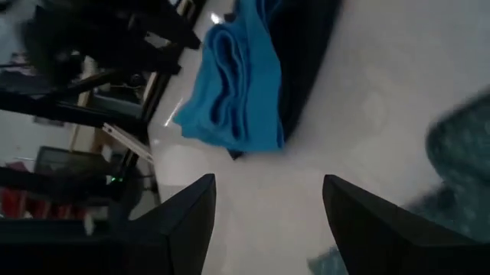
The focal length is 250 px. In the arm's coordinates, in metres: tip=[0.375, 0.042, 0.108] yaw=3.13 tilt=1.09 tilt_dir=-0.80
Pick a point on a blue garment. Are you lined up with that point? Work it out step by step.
Blue garment: pixel (238, 84)
Spot straight below the gripper: (391, 194)
Error right in the picture ≈ -0.113 m
Error up in the picture ≈ 0.123 m
Picture right, in the arm's axes = (cos(yaw), sin(yaw)) = (cos(3.13), sin(3.13)) = (-1.000, 0.012)
Picture up, in the arm's axes = (-sin(yaw), cos(yaw)) = (-0.012, -1.000)
Move = error right × picture right + error up × picture up = -0.113 × (-1.000, 0.012) + 0.123 × (-0.012, -1.000) = (0.112, -0.124) m
Target = tip + move = (0.375, 0.042) + (0.112, -0.124) = (0.487, -0.082) m
Length of the move = √(0.112² + (-0.124)²) = 0.167 m
Lined up (within 0.02 m)? 0.167 ≥ 0.02, so no
